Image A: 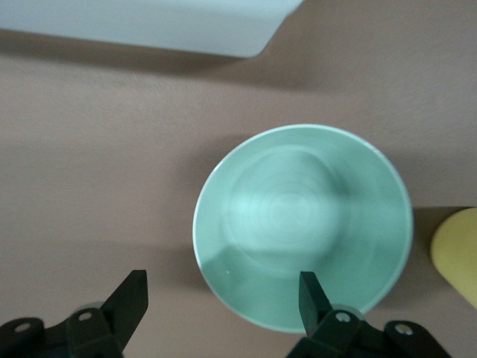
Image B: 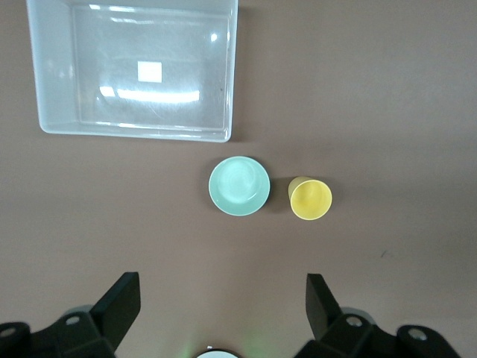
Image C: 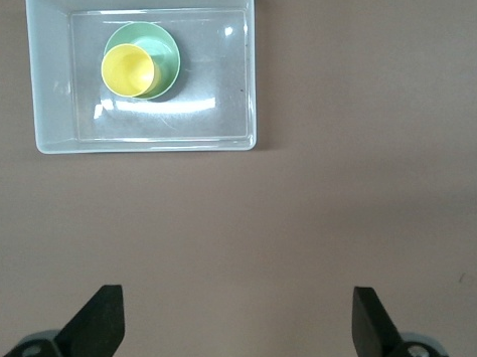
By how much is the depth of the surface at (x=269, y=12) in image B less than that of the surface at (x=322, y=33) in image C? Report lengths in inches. 3.7 in
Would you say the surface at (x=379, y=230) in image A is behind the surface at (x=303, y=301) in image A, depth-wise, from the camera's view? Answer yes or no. yes
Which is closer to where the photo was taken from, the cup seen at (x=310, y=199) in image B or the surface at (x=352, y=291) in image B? the cup seen at (x=310, y=199) in image B
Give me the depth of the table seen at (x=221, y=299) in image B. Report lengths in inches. 26.1 in
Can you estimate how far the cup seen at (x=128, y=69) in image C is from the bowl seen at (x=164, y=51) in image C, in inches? 3.7 in
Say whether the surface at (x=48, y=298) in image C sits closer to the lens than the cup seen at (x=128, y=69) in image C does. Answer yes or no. no
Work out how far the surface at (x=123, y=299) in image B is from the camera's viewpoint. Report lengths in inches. 5.2 in
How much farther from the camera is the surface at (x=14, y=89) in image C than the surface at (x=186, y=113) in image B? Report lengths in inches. 3.9 in
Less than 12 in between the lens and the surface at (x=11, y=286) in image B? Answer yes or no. no
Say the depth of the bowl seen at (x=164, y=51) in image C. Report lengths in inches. 25.5 in
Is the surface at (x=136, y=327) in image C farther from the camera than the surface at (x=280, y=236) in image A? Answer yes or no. yes
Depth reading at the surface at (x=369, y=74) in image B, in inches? 22.0 in
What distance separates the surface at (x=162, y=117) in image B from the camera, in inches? 22.6 in
